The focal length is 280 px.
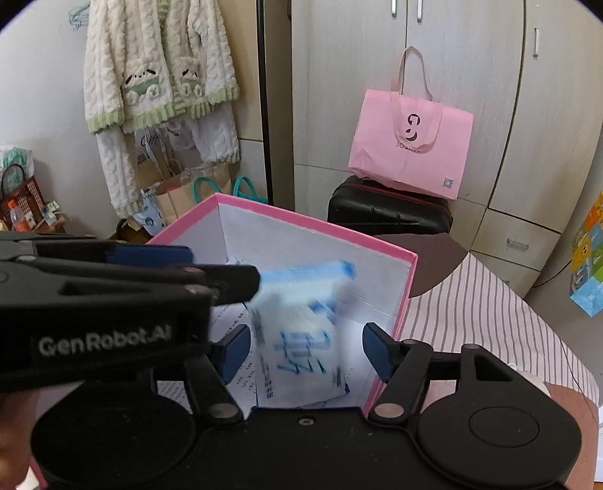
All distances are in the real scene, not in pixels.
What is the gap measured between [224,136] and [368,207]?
691mm

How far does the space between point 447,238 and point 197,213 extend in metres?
0.379

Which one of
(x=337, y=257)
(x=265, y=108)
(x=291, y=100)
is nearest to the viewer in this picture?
(x=337, y=257)

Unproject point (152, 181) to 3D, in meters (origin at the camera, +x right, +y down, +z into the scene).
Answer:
(-0.761, -0.424, 1.218)

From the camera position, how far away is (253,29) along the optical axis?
0.737 metres

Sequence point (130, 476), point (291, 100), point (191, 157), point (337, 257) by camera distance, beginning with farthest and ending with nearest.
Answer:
point (191, 157) → point (291, 100) → point (337, 257) → point (130, 476)

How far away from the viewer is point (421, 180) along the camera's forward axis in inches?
26.53

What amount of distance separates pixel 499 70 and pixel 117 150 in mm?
1179

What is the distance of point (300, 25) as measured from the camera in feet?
2.032

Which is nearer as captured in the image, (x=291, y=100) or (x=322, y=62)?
(x=322, y=62)

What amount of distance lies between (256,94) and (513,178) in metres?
0.963

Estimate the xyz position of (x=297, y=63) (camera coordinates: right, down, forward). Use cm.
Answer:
(-2.2, -63.3, 71.4)

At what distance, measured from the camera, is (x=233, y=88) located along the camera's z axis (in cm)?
83.4

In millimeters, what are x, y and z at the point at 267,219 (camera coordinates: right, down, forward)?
(-35, -44, 260)

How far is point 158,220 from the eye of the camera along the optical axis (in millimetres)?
1129

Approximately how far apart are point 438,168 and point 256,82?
2.414 ft

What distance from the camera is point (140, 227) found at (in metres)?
1.265

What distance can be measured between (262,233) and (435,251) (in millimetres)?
276

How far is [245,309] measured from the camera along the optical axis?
0.975 feet

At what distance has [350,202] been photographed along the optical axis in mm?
758

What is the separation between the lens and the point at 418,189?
2.265ft

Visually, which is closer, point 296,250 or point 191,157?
point 296,250

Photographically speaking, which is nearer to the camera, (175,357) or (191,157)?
(175,357)
